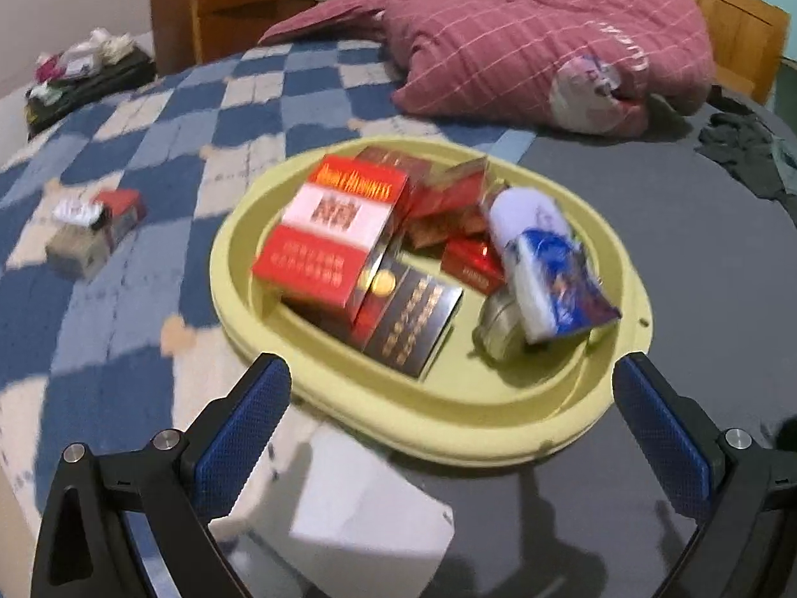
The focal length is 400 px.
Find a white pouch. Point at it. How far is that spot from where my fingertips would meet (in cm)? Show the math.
Where the fingertips would meet: pixel (452, 347), depth: about 13.1 cm
White pouch: pixel (525, 212), depth: about 26.2 cm
Forward = object depth - fingertip depth = 26.2 - 13.1 = 13.1 cm
Right of the fingertips: about 4.9 cm
Down from the fingertips: about -5.6 cm
Straight-line distance = sqrt(forward^2 + right^2 + down^2) = sqrt(13.1^2 + 4.9^2 + (-5.6)^2) = 15.1 cm
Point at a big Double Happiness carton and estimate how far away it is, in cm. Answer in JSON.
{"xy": [331, 233], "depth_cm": 23.2}
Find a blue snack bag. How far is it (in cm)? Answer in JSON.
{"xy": [558, 288], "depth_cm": 21.8}
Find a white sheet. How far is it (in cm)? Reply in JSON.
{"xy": [343, 514], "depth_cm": 15.6}
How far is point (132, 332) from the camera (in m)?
0.202
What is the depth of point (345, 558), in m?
0.139
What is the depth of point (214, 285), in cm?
21.7
